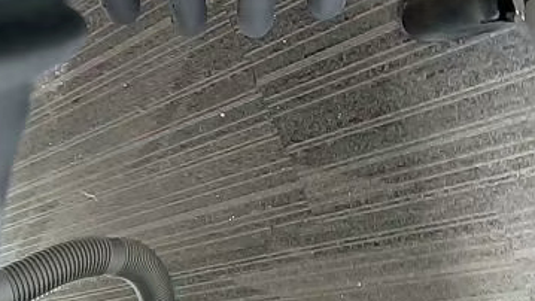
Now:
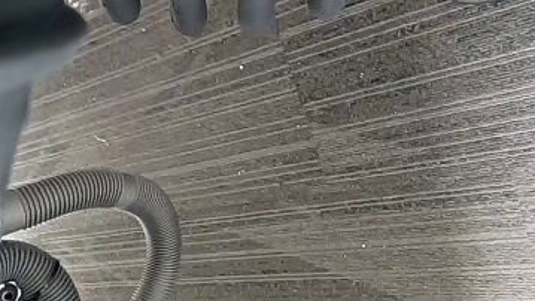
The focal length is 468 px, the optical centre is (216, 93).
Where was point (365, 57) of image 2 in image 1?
[341, 98]
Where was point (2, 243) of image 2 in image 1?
out of view
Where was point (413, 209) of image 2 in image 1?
[403, 243]
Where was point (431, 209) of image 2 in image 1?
[420, 242]
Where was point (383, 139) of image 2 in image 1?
[367, 176]
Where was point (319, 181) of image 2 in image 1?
[309, 221]
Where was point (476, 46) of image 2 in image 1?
[444, 82]
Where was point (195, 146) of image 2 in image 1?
[184, 196]
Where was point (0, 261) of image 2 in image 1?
out of view
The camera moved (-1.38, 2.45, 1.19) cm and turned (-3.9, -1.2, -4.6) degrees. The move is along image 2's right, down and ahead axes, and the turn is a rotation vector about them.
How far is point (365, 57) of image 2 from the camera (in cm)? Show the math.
Match in image 1: (341, 98)
Lens distortion: small
With the camera's turn undone = (341, 98) rotated by (3.9, 1.2, 4.6) degrees = (352, 77)
Shift in y = 77 − 57 = 20 px
Pixels from centre = 77 − 93 = -16 px
Depth = (focal length × move down − pixels from centre × move ahead) / shift = (468 × 2.45 − (-16) × 1.19) / 20 = (1146.6 − (-19.04)) / 20 = 1165.64 / 20 = 58.3 cm
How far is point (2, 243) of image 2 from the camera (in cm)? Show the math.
Match in image 1: out of view, so can't triangulate
Depth by eye ≈ 39.0 cm
